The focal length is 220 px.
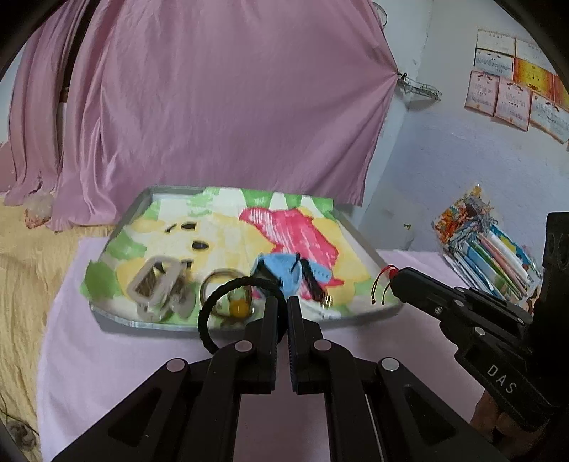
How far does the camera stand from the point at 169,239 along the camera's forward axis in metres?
0.257

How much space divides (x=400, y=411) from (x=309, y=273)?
0.213 metres

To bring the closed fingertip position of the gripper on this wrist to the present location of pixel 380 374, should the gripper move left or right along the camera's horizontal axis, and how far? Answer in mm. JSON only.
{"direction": "right", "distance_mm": 35}

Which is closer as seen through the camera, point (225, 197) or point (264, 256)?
point (264, 256)

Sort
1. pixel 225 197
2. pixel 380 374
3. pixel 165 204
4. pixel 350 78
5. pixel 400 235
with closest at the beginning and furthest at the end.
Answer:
pixel 380 374 < pixel 165 204 < pixel 225 197 < pixel 350 78 < pixel 400 235

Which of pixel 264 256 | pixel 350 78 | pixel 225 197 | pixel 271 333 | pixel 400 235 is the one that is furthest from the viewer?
pixel 400 235

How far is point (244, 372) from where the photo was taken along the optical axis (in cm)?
7.0

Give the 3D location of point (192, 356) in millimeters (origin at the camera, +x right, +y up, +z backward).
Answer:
(-73, -89, -153)

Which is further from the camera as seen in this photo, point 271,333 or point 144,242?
point 144,242

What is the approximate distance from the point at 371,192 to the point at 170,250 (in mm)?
1399

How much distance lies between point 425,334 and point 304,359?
0.875 feet

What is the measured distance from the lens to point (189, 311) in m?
0.182

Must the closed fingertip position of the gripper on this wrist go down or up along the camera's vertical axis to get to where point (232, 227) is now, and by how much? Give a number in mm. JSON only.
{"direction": "up", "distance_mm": 64}

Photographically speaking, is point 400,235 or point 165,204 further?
point 400,235

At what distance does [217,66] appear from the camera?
24.24 inches

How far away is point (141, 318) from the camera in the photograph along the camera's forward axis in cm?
15.7

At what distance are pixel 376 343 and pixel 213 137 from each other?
884 millimetres

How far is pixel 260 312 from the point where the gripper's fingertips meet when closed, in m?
0.085

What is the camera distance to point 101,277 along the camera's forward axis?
0.146 metres

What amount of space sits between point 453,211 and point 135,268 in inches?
47.53

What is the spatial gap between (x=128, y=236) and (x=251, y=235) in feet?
0.569

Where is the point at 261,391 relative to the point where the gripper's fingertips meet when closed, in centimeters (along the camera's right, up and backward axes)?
(-0.7, -1.7, 6.4)

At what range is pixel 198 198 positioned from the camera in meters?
0.329

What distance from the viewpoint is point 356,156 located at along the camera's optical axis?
1.062 m

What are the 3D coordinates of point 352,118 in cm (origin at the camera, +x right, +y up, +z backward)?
(35.5, 64.6, -91.2)

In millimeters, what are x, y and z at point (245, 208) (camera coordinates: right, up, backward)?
(-58, 64, -350)

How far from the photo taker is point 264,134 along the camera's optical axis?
85.6 cm
